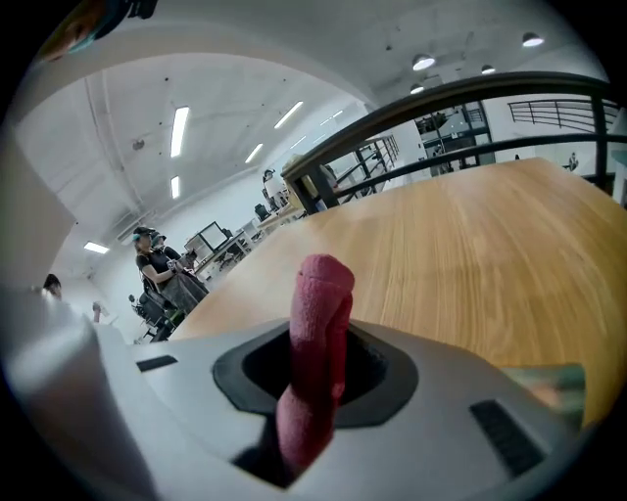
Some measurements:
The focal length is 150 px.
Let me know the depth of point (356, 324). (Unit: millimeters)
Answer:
87 millimeters
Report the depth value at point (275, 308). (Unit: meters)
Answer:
0.249 meters
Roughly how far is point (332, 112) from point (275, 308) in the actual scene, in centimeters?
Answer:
550.9 centimeters
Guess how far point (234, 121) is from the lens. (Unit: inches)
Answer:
125.2 inches
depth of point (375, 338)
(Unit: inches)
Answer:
2.7 inches
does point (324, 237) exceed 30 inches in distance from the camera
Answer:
No
